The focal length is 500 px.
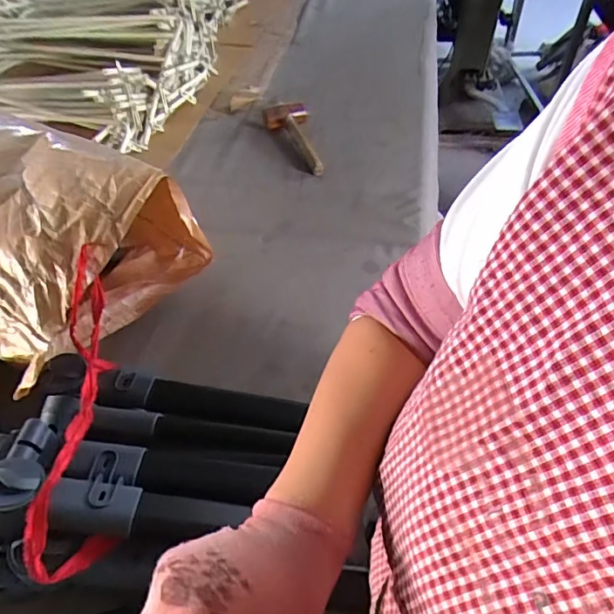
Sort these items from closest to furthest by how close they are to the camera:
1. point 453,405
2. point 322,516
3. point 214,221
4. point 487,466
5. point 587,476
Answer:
point 587,476 → point 487,466 → point 453,405 → point 322,516 → point 214,221

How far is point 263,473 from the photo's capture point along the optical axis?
2.002 feet

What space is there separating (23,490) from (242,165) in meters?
0.778

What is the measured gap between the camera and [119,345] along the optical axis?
2.553 ft

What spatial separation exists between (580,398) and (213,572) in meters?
0.188

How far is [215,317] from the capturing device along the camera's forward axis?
826 mm

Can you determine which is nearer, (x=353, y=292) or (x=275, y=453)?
(x=275, y=453)

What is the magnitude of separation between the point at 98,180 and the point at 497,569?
693mm

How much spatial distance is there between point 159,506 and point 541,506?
452 millimetres

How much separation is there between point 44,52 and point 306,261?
1157mm

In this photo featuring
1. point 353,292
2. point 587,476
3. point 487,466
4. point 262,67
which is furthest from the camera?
point 262,67

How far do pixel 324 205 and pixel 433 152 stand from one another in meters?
0.355

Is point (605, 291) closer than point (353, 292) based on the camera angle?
Yes

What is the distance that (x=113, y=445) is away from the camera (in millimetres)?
610

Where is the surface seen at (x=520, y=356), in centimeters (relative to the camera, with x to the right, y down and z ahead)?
(9.5, 2.2, 22.4)

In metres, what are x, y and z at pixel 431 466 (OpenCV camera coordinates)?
(0.061, 0.078, 0.248)

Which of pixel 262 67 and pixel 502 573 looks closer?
pixel 502 573

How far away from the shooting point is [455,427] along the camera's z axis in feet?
0.798

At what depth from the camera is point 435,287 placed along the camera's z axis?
1.114ft

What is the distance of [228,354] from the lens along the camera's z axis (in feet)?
2.563

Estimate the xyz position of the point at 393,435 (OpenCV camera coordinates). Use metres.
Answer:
(0.053, 0.078, 0.307)

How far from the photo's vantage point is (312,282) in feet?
2.902

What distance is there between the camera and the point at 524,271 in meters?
0.227
